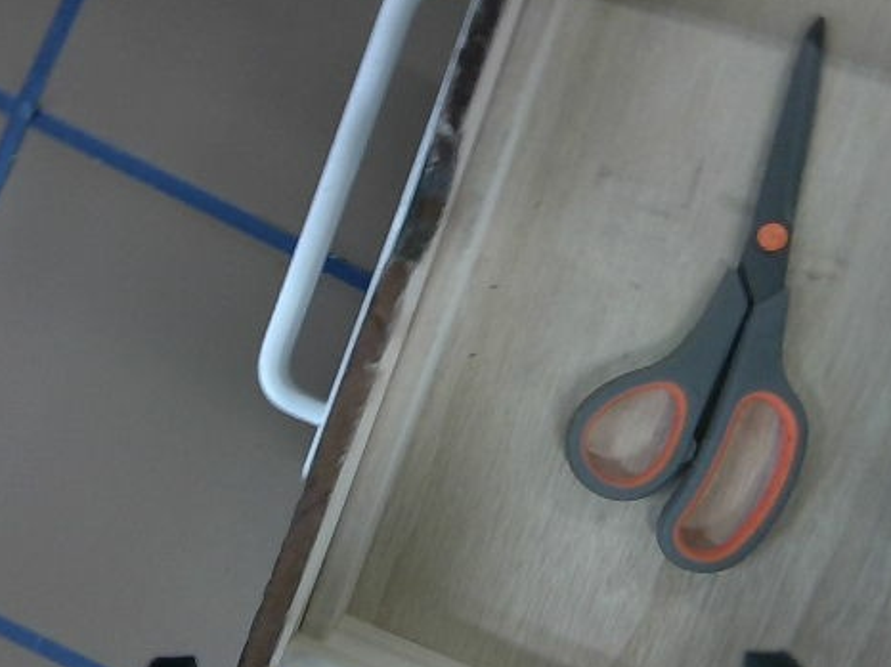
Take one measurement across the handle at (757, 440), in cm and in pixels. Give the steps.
Physical span ≈ 3.3 cm
Edges: (712, 420), (801, 460)
Apparent span = √((801 - 712)² + (460 - 420)²) = 98 px
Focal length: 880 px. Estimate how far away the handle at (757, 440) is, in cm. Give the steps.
Distance from the camera = focal length · physical span / apparent span = 880 · 3.3 / 98 = 29.6 cm
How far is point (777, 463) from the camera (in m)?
0.314
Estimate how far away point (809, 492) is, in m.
0.317
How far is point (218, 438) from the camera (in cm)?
44.6
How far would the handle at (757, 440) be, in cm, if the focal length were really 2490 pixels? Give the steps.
Distance from the camera = focal length · physical span / apparent span = 2490 · 3.3 / 98 = 83.8 cm
